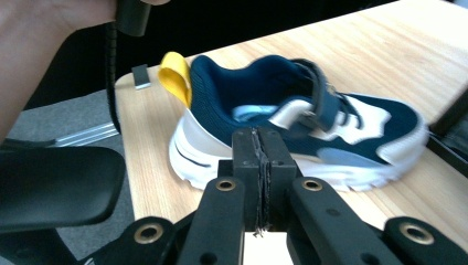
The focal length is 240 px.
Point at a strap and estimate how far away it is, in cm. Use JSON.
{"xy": [174, 70], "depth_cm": 16.4}
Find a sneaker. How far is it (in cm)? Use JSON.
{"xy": [354, 135], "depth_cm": 18.0}
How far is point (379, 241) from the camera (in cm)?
5.0
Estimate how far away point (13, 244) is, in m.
0.317
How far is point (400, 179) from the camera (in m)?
0.214
